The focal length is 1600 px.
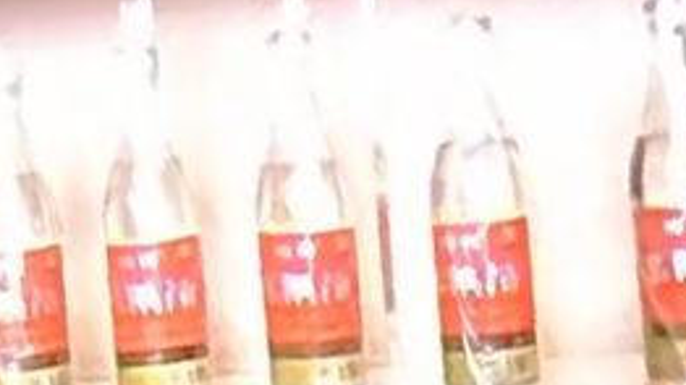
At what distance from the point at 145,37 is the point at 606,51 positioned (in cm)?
35.1

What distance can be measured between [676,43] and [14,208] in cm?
48.8

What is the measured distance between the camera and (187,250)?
1.10m

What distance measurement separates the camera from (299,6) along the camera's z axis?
1.11 meters

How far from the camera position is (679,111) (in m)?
1.01

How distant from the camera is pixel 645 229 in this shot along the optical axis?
101.0cm

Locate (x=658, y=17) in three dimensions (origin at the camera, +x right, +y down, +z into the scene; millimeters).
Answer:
(202, -113, 1020)

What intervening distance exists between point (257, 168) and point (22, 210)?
0.18 m

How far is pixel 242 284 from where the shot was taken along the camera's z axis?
1246 mm

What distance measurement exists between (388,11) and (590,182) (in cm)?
24.5

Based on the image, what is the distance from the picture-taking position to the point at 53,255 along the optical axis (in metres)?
1.13

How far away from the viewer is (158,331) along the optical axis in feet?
3.63

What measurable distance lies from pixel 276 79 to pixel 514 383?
0.869 feet

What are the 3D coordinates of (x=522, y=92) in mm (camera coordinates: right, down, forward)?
(128, -71, 1139)

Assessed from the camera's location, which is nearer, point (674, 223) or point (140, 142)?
point (674, 223)

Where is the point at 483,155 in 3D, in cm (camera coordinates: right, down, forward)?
(9.0, -2.4, 103.2)

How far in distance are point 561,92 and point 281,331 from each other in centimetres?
29.0

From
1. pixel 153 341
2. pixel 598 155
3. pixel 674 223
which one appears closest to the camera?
pixel 674 223

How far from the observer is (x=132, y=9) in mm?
1134

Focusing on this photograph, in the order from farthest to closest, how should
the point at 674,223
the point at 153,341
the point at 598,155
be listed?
the point at 598,155
the point at 153,341
the point at 674,223

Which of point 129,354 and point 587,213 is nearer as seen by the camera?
point 129,354

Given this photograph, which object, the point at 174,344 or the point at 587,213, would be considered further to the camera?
the point at 587,213

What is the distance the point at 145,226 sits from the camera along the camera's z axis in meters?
1.18
